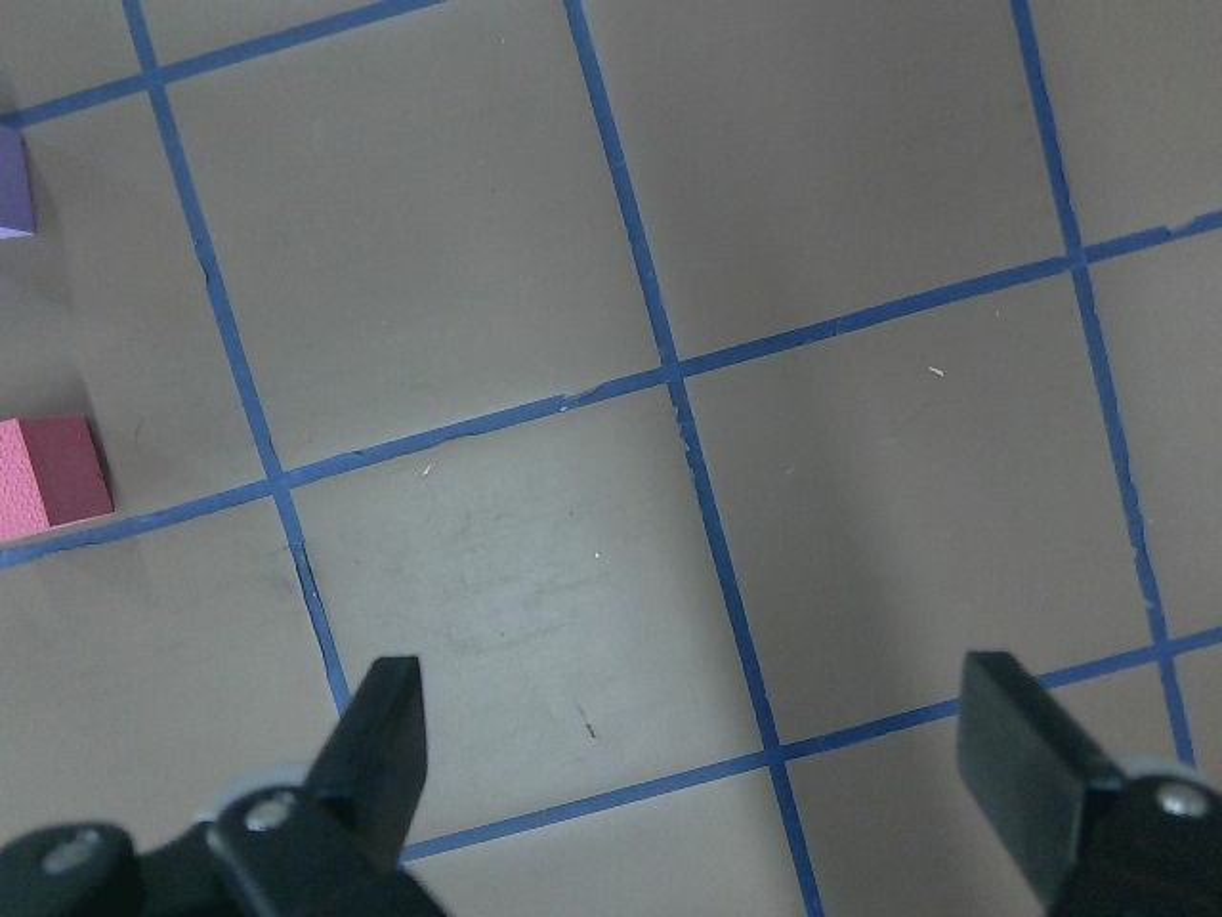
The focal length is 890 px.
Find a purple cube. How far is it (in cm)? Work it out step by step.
Pixel: (14, 180)
Edge pixels: (17, 132), (17, 235)
Size in the image = 235 − 132 = 103 px
True size ≈ 6.1 cm
Distance from the camera = focal length × true size ÷ size in the image = 890 × 6.1 ÷ 103 = 52.7 cm
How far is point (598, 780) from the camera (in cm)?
53.7
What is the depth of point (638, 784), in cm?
53.7
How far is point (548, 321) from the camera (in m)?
0.51
